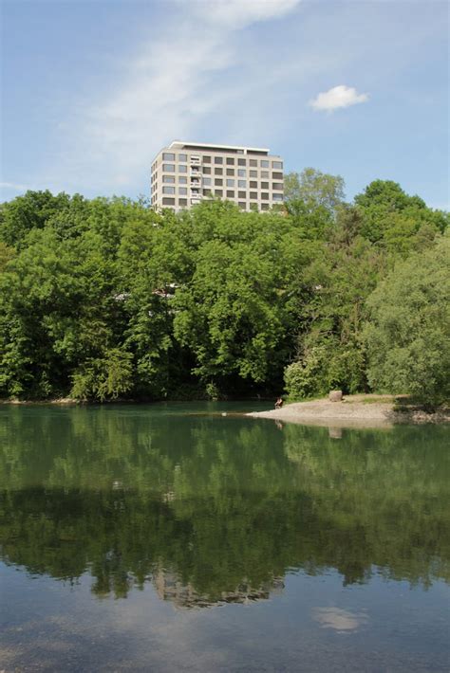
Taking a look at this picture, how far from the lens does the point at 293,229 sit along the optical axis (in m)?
59.3

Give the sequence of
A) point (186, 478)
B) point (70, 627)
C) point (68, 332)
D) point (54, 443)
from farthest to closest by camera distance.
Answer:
1. point (68, 332)
2. point (54, 443)
3. point (186, 478)
4. point (70, 627)

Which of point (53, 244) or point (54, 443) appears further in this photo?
point (53, 244)

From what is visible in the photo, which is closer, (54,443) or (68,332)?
(54,443)

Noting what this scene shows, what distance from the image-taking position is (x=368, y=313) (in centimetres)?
4819

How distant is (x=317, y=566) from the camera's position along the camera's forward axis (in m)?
13.4

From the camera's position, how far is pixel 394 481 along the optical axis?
22516mm

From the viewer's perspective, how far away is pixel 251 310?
5147 centimetres

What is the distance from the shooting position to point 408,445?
30344 mm

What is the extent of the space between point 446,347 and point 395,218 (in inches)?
1725

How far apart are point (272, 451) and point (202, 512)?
11.1m

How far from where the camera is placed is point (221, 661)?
30.6ft

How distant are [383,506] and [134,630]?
33.2 ft

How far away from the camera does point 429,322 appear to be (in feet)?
128

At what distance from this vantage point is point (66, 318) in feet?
173

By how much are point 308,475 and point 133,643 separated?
1396cm

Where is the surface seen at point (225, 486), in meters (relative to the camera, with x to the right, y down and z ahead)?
(0.02, 4.85, 21.45)

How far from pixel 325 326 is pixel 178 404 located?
42.3 ft

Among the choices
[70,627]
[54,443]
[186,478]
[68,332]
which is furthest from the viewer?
[68,332]

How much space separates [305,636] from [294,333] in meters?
45.6

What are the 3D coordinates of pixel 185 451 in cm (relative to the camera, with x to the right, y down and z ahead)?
(-169, 496, 2859)

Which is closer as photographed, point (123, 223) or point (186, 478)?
point (186, 478)

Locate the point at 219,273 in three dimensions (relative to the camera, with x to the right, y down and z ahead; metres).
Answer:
(-0.41, -4.97, 52.41)
